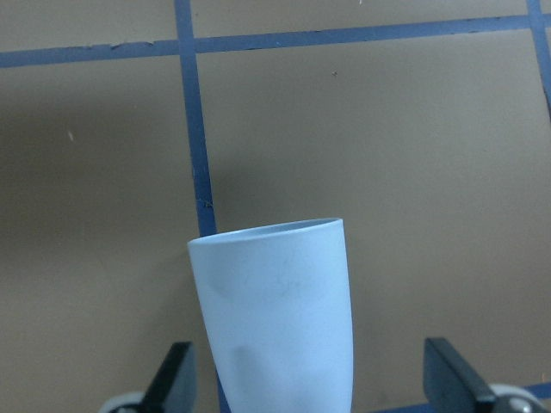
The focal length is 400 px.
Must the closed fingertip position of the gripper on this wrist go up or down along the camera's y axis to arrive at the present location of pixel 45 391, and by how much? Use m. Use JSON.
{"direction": "down", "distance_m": 0.046}

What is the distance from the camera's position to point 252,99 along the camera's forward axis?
250 millimetres

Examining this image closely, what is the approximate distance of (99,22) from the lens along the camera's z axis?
0.806 ft

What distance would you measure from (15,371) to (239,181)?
166 mm

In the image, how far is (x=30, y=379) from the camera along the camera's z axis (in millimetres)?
223

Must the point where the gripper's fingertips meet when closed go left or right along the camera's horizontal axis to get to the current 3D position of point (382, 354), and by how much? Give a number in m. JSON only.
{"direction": "right", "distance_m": 0.052}

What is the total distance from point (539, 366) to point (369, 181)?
0.516 feet

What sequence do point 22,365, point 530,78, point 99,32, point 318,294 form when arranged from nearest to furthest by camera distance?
1. point 318,294
2. point 22,365
3. point 99,32
4. point 530,78

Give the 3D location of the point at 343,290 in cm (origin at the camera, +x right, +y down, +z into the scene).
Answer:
(3.1, 3.9, 18.6)

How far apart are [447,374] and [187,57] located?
0.221 metres

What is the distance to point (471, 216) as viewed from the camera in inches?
10.02

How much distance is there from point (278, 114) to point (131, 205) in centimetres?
10.5

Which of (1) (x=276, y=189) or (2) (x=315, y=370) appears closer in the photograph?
(2) (x=315, y=370)

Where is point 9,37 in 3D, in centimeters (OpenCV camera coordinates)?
(-16.2, -10.3, 24.0)

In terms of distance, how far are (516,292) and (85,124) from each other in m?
0.286

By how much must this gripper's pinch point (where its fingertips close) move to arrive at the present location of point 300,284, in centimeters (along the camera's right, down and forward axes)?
(-0.2, -2.6, 0.5)

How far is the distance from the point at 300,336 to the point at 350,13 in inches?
8.16

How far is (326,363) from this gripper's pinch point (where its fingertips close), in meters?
0.020

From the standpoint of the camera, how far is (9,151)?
0.767 feet

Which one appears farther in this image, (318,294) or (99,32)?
(99,32)

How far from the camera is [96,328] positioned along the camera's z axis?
229 mm

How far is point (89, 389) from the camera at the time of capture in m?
0.225

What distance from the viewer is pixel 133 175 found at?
23.9 centimetres

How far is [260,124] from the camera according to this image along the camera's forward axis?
248mm

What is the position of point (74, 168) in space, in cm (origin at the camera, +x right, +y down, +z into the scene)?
(-11.9, -2.3, 23.6)

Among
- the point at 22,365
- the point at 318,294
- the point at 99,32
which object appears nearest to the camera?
the point at 318,294

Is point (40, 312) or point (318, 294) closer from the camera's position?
point (318, 294)
